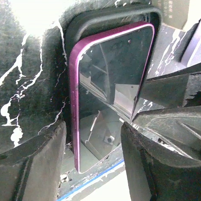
Horizontal alignment with the black phone case at pixel (x=110, y=17) requires moving which way, left or right?
Answer: right
Distance of the black phone case at pixel (x=110, y=17) from the lens? (Unit: m) A rough figure will do. Number only.
Answer: 0.11
